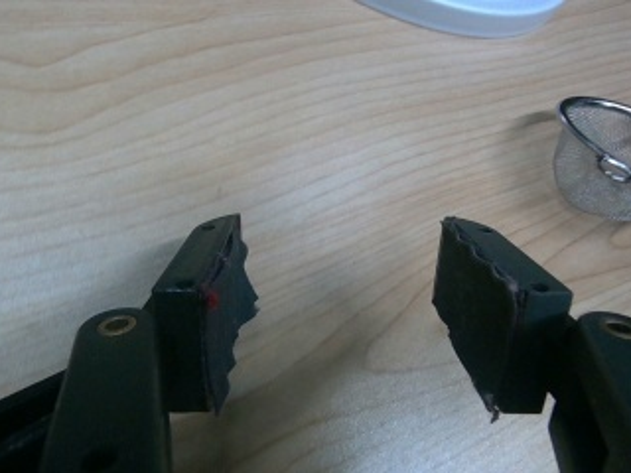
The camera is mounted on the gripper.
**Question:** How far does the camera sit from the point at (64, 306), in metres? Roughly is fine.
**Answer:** about 0.10 metres

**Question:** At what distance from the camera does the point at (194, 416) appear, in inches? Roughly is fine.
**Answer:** about 4 inches

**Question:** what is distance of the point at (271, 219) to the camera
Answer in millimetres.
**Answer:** about 128 millimetres

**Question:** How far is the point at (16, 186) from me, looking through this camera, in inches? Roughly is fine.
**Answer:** about 4 inches

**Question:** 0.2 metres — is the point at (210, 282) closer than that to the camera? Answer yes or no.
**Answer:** yes

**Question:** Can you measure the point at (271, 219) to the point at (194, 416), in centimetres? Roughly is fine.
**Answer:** about 6 centimetres

